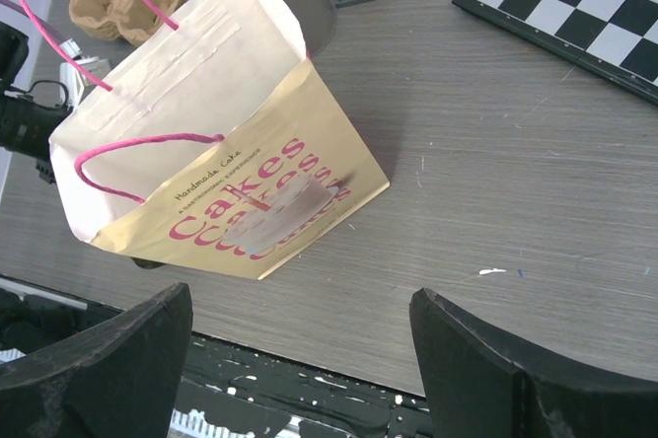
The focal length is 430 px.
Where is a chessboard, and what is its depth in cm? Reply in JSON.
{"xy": [652, 43], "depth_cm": 42.5}
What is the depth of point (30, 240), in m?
0.722
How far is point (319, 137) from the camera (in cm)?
34.5
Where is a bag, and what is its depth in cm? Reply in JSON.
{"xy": [210, 197], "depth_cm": 33.2}
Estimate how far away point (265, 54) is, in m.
0.394
